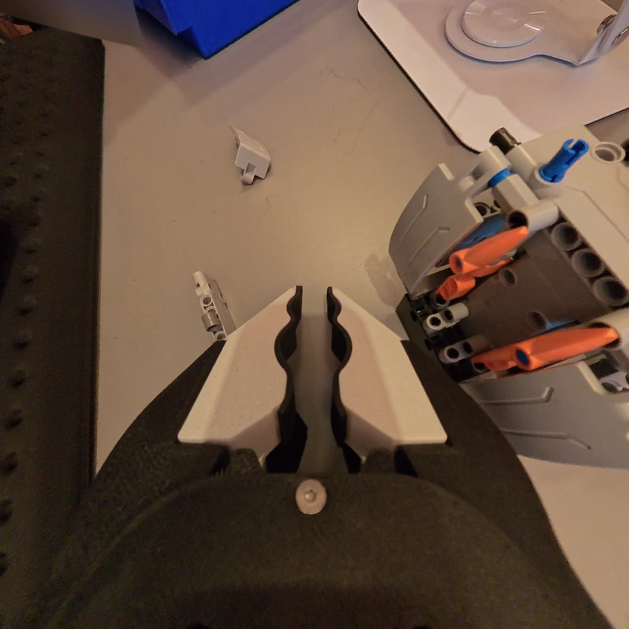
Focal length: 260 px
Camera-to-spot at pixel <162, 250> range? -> 7.5 in
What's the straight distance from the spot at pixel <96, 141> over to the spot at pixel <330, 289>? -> 9.9 in
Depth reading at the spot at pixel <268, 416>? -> 2.7 in
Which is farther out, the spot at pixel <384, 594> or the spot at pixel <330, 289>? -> the spot at pixel <330, 289>
